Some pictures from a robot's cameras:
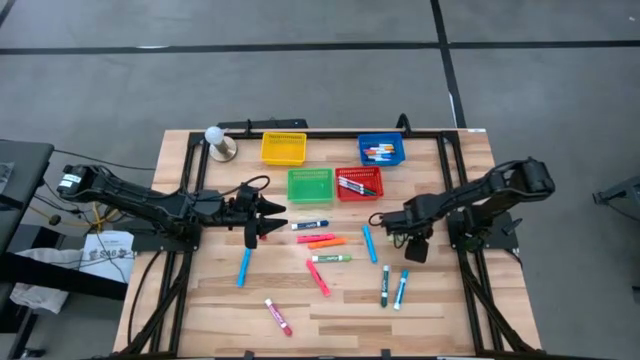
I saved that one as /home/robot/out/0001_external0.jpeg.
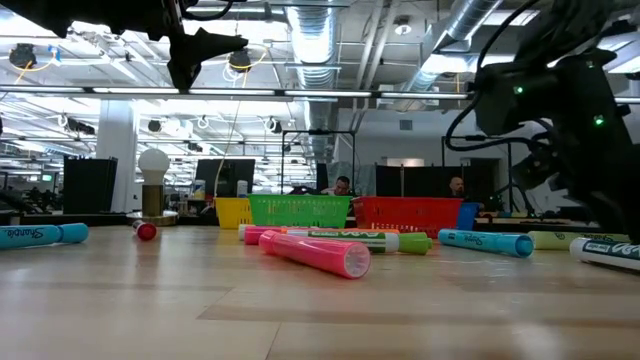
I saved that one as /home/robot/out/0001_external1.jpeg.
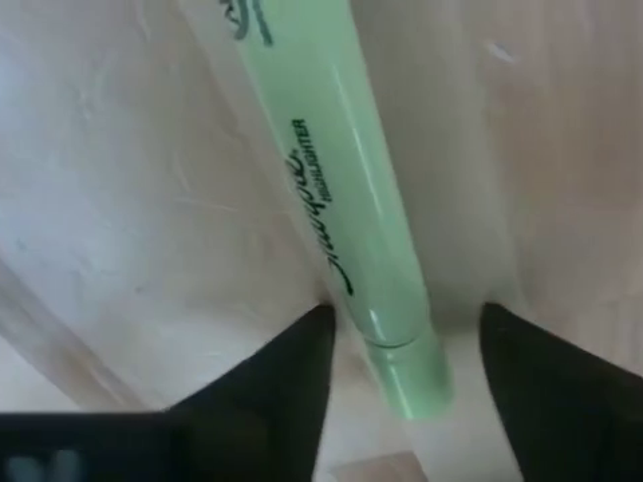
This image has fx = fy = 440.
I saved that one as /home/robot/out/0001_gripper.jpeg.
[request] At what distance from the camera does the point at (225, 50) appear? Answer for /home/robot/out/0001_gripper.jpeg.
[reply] 6.8cm
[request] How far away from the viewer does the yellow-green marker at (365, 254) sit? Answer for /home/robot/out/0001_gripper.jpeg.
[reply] 7.5cm
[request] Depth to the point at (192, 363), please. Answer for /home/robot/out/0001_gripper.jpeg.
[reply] 10.9cm
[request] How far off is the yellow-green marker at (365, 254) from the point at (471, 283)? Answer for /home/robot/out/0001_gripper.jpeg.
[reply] 2.9cm
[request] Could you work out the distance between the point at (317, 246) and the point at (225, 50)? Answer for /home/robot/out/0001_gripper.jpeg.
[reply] 3.8cm
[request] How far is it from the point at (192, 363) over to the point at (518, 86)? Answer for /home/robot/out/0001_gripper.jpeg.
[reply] 9.3cm
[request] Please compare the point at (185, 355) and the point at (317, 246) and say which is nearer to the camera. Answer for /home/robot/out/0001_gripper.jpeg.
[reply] the point at (317, 246)
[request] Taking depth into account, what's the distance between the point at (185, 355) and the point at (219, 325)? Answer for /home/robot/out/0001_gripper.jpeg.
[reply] 1.4cm
